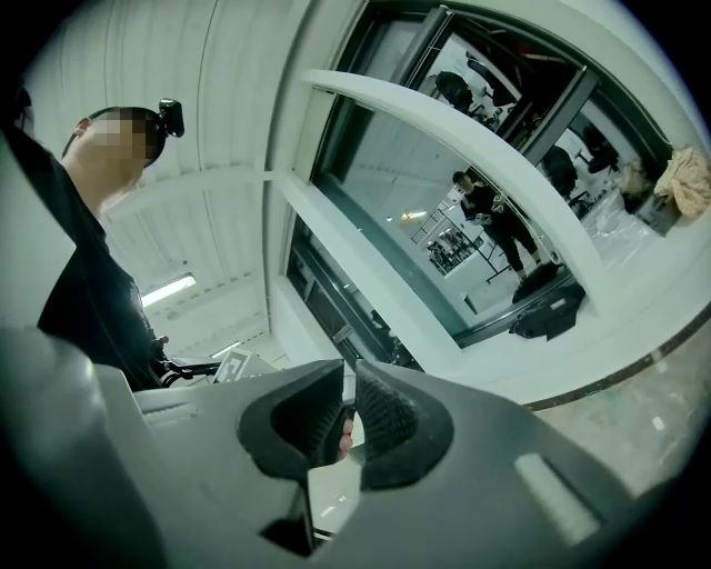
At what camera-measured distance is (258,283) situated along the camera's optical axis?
2.655m

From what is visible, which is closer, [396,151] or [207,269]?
[207,269]

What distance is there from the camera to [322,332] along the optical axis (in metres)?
2.337

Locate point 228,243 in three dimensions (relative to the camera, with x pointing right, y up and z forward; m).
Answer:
(-1.613, 0.463, 1.822)

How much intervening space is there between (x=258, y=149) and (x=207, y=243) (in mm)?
1251

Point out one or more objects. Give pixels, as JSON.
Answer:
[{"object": "window", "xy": [444, 200]}]

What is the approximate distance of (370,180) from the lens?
8.627 ft

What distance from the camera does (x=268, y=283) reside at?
2.829 metres

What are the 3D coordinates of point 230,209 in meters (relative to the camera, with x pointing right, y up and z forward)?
(-1.351, 0.769, 1.503)

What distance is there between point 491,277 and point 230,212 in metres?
3.985

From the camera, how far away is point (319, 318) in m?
2.418

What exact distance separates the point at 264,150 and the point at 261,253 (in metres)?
1.361

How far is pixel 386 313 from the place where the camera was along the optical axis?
103.8 centimetres

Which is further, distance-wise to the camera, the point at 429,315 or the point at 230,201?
the point at 230,201

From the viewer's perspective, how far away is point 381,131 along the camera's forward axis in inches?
74.70

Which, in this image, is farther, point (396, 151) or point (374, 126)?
point (396, 151)

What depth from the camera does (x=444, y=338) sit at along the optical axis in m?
0.927

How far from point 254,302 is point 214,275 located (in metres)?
1.437
